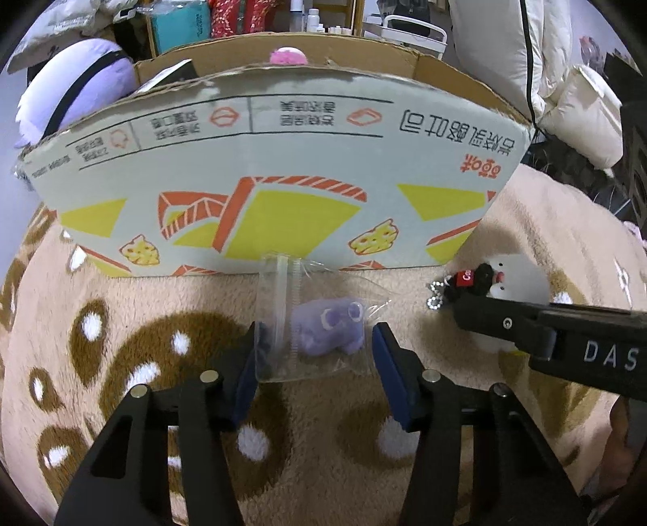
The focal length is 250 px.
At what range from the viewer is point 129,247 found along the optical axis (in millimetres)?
103

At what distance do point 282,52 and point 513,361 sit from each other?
0.815ft

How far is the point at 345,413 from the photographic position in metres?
0.106

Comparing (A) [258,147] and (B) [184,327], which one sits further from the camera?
(B) [184,327]

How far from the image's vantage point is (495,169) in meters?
0.084

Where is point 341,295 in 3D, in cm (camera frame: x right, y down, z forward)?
(1.1, 1.8, 13.6)

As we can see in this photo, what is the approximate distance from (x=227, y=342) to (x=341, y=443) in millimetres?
77

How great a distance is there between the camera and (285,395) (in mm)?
108

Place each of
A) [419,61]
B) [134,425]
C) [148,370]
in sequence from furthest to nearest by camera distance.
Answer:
[419,61], [148,370], [134,425]

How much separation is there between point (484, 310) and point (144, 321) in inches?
7.22

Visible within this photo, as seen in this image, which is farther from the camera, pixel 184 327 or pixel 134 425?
pixel 184 327

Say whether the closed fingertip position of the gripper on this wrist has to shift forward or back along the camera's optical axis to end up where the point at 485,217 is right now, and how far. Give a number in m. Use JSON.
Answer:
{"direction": "forward", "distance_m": 0.056}

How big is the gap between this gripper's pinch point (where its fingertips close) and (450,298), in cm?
7.9

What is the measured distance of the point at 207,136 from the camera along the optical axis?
65mm

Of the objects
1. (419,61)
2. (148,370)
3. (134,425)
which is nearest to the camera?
(134,425)

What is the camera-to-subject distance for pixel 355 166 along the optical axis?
83 mm

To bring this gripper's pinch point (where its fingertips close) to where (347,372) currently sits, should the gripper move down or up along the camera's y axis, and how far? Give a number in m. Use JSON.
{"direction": "down", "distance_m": 0.020}

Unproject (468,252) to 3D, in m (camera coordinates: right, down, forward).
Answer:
(0.110, -0.008, 0.163)

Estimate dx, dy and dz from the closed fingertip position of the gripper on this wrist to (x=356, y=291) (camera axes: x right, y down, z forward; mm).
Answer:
(20, -19, 8)

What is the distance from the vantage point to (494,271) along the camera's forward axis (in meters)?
0.114

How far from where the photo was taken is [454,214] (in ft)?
0.357

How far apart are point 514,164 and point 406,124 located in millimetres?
62

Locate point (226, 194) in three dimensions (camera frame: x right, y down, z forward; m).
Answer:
(-0.035, -0.026, 0.087)

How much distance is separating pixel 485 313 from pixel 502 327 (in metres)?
0.013

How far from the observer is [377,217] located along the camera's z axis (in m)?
0.108

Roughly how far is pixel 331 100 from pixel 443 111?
3.7cm
